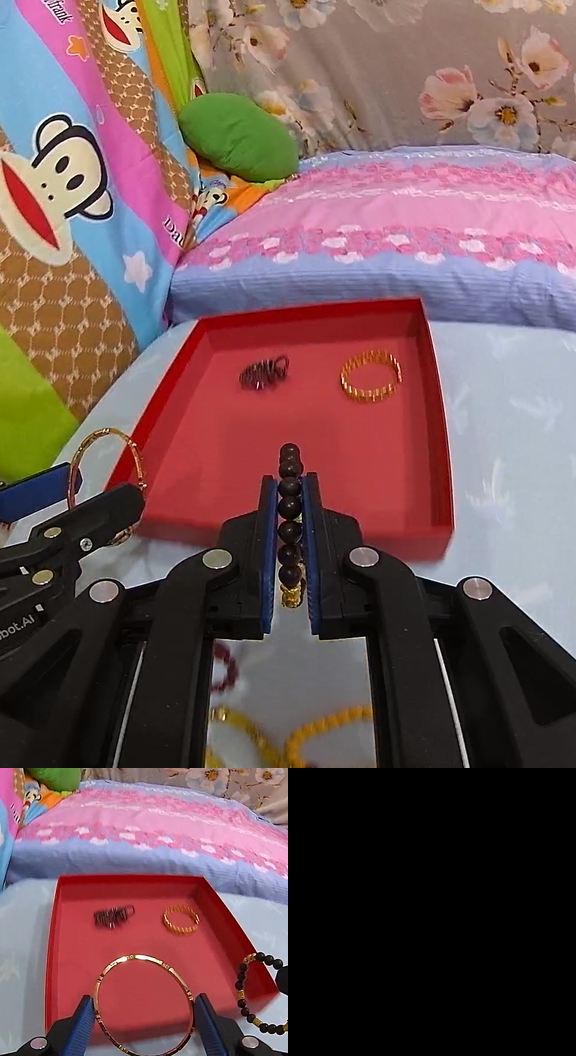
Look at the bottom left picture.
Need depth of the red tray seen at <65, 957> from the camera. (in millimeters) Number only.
271
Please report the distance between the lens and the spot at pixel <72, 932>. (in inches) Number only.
12.0
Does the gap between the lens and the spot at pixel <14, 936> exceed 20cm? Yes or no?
yes
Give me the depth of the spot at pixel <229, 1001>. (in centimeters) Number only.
25.0
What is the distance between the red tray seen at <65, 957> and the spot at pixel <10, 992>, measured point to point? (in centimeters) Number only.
8.3
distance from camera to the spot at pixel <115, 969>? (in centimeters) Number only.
26.9
